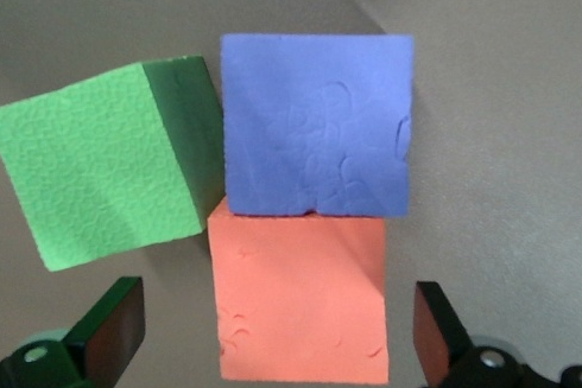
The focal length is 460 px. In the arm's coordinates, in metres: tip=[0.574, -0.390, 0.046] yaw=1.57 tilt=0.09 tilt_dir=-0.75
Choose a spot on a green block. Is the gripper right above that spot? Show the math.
Green block: at (113, 156)
Where the gripper would land: (280, 304)
Gap right in the image ≈ -0.051 m
Gap up in the image ≈ 0.057 m
Image right, in the arm's axes = (cos(yaw), sin(yaw)) = (cos(1.57), sin(1.57)) = (0.001, 1.000)
Image up, in the arm's axes = (-sin(yaw), cos(yaw)) = (-1.000, 0.001)
Move = gap right × image right + gap up × image up = -0.051 × (0.001, 1.000) + 0.057 × (-1.000, 0.001) = (-0.057, -0.051) m
Goal = tip + move = (0.574, -0.390) + (-0.057, -0.051) = (0.517, -0.441) m
Length of the move = √((-0.057)² + (-0.051)²) = 0.076 m
Lined up (within 0.02 m)? 0.076 ≥ 0.02, so no
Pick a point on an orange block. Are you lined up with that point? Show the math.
Orange block: at (298, 279)
Where the gripper would land: (280, 304)
Gap right in the image ≈ 0.008 m
Gap up in the image ≈ 0.016 m
Image right, in the arm's axes = (cos(yaw), sin(yaw)) = (cos(1.57), sin(1.57)) = (0.001, 1.000)
Image up, in the arm's axes = (-sin(yaw), cos(yaw)) = (-1.000, 0.001)
Move = gap right × image right + gap up × image up = 0.008 × (0.001, 1.000) + 0.016 × (-1.000, 0.001) = (-0.016, 0.008) m
Goal = tip + move = (0.574, -0.390) + (-0.016, 0.008) = (0.558, -0.382) m
Length of the move = √((-0.016)² + 0.008²) = 0.018 m
Lined up (within 0.02 m)? 0.018 < 0.02, so yes
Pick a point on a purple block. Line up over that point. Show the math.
Purple block: at (317, 105)
Where the gripper would land: (280, 304)
Gap right in the image ≈ 0.015 m
Gap up in the image ≈ 0.073 m
Image right, in the arm's axes = (cos(yaw), sin(yaw)) = (cos(1.57), sin(1.57)) = (0.001, 1.000)
Image up, in the arm's axes = (-sin(yaw), cos(yaw)) = (-1.000, 0.001)
Move = gap right × image right + gap up × image up = 0.015 × (0.001, 1.000) + 0.073 × (-1.000, 0.001) = (-0.073, 0.015) m
Goal = tip + move = (0.574, -0.390) + (-0.073, 0.015) = (0.501, -0.375) m
Length of the move = √((-0.073)² + 0.015²) = 0.075 m
Lined up already (within 0.02 m)? 0.075 ≥ 0.02, so no
